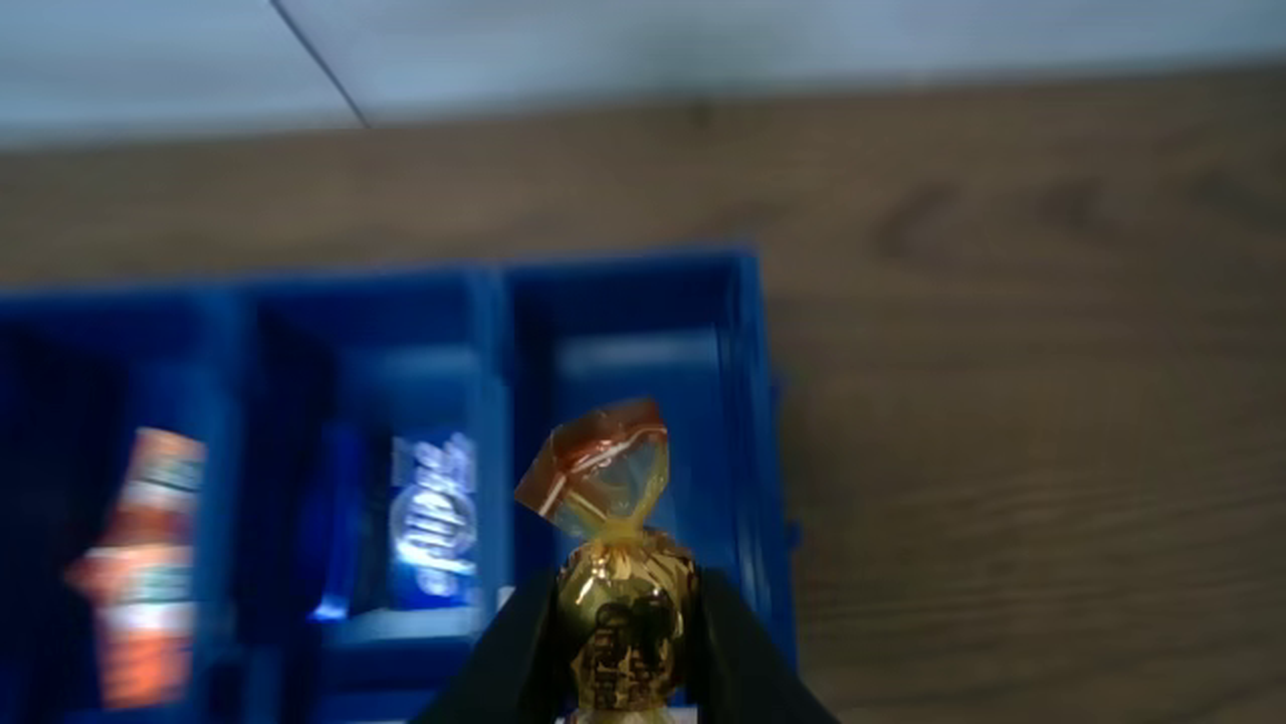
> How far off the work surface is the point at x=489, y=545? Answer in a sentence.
It's 8.2 centimetres up.
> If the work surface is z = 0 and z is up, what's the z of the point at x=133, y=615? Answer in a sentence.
Its height is 4.6 centimetres.
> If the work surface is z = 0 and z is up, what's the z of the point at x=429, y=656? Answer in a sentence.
It's 1.6 centimetres up.
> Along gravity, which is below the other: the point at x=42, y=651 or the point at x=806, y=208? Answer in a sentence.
It's the point at x=806, y=208.
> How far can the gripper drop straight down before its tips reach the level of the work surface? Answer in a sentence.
The drop is 20.5 centimetres.
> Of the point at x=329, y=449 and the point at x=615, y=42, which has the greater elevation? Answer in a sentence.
It's the point at x=615, y=42.
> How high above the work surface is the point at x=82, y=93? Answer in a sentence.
It's 4.8 centimetres up.
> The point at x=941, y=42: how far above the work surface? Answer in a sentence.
It's 4.7 centimetres up.
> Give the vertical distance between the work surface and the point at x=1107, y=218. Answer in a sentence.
Its height is 0.0 centimetres.
